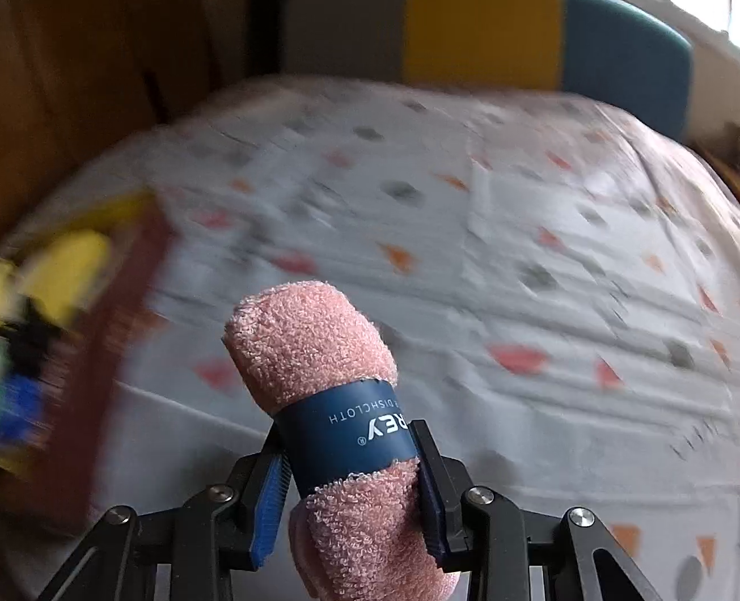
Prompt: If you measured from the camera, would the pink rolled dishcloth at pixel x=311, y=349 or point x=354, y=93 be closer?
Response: The pink rolled dishcloth at pixel x=311, y=349.

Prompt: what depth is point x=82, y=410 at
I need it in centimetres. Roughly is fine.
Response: 14 cm.

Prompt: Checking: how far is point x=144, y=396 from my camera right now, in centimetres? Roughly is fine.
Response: 17 cm.

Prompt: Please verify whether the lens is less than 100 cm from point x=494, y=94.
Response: Yep.

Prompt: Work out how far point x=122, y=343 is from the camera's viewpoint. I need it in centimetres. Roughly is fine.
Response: 19 cm.

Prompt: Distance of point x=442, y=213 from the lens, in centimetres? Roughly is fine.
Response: 29 cm.

